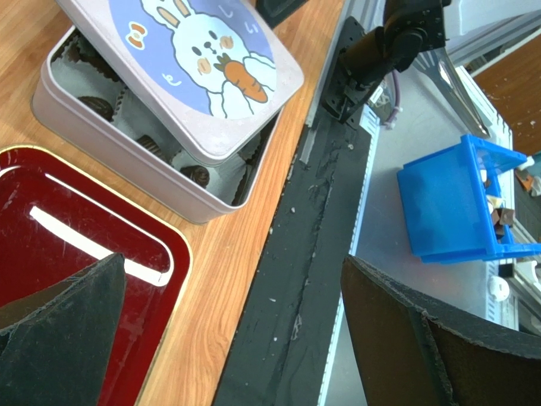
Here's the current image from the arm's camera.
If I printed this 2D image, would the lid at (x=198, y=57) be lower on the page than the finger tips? no
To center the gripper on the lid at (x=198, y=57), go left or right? left
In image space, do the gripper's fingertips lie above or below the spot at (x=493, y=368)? above
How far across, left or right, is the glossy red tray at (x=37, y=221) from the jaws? left by 143 mm
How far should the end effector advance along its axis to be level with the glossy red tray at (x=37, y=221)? about 95 mm
